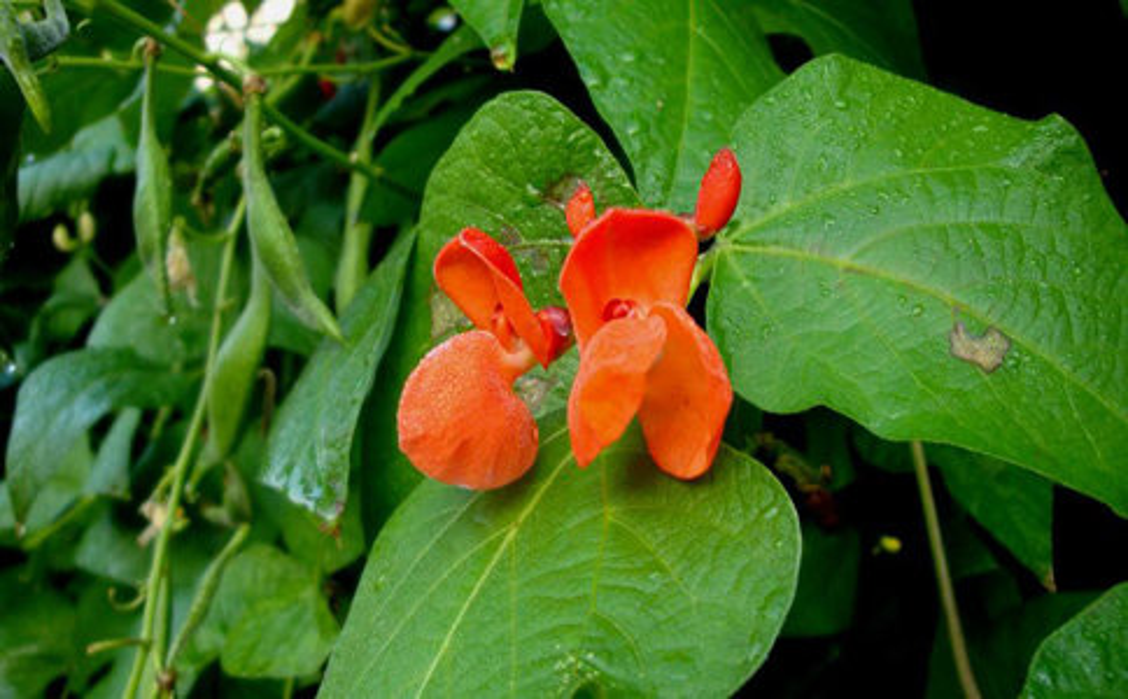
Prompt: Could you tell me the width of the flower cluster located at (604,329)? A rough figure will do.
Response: ~56 mm

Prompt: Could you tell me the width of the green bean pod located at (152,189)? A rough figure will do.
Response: ~7 mm

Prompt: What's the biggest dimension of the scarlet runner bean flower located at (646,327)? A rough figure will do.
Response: ~33 mm

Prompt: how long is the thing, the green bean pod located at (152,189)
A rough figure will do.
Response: ~48 mm

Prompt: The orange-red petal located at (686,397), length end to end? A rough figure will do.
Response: ~21 mm

